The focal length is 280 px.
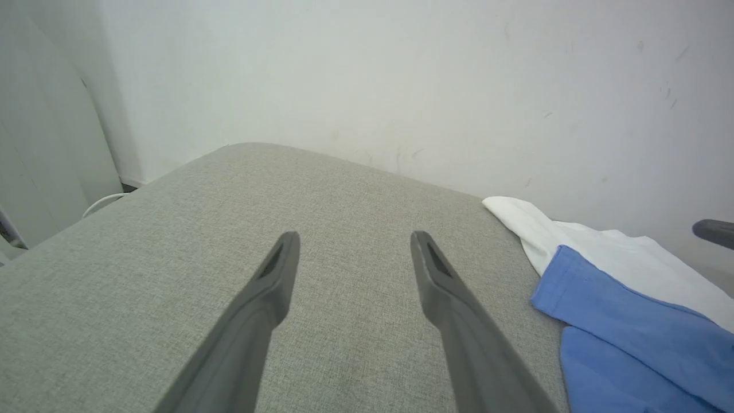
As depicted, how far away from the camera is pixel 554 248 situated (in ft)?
0.96

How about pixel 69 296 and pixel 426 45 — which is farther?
pixel 426 45

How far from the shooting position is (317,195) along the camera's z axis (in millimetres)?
345

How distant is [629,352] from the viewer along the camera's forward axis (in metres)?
0.19

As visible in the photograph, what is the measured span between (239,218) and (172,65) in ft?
1.67

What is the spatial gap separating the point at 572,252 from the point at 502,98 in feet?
1.04

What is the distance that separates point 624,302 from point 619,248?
0.429 ft

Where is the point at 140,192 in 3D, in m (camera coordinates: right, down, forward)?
(-0.265, -0.007, 0.326)

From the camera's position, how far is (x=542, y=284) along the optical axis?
24.3 cm

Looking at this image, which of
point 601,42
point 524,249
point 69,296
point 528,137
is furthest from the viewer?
point 528,137

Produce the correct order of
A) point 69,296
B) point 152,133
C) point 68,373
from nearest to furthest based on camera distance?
point 68,373 → point 69,296 → point 152,133

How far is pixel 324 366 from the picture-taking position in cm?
18.2

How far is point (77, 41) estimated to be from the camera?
60.4 cm

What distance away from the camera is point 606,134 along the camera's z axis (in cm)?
47.5

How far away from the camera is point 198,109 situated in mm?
636

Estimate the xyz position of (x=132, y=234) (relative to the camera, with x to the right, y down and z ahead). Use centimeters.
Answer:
(-22.3, 3.5, 26.5)

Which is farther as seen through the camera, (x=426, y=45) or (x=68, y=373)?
(x=426, y=45)

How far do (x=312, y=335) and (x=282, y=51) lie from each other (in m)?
0.51

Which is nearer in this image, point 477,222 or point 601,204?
point 477,222

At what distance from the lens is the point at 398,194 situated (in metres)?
0.38

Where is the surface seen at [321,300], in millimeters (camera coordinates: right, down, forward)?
(-33, 80, 222)

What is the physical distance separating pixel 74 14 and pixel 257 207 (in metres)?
0.71

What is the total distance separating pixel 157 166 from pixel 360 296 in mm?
795
